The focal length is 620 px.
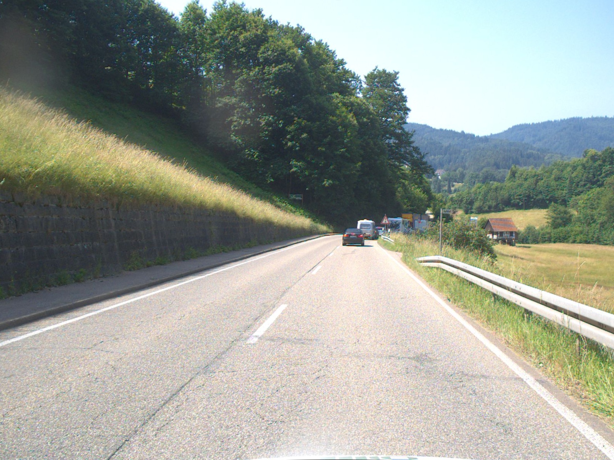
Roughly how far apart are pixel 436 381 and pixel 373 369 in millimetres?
787

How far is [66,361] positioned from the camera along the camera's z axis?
7164 millimetres

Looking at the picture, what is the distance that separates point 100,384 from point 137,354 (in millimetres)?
1310

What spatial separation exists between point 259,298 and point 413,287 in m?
4.60

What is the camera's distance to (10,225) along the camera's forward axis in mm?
12575

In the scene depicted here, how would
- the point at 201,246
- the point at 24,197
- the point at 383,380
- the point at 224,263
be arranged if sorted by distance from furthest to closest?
the point at 201,246 → the point at 224,263 → the point at 24,197 → the point at 383,380

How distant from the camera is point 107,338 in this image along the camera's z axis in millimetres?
8537

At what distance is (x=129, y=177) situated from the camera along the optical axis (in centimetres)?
1947

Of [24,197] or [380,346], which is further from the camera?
[24,197]

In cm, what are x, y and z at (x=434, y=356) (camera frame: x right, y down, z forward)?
(155, 147, 748)

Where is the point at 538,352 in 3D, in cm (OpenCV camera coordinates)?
(280, 141, 740)

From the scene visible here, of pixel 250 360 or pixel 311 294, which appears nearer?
pixel 250 360

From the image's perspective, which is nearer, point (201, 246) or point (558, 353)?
point (558, 353)

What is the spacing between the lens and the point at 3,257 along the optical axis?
40.2 feet

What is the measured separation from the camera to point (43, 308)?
11.0m

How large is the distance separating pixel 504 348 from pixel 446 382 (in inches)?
81.9

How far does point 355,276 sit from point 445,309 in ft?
25.9

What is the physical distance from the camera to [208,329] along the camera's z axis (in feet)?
30.9

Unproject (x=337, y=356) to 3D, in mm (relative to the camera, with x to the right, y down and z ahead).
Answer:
(373, 1452, 7432)

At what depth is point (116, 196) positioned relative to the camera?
18.1 m

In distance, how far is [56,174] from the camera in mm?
14874

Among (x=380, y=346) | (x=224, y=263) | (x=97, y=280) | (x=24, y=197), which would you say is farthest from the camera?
(x=224, y=263)

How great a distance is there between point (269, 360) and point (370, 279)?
11486 mm
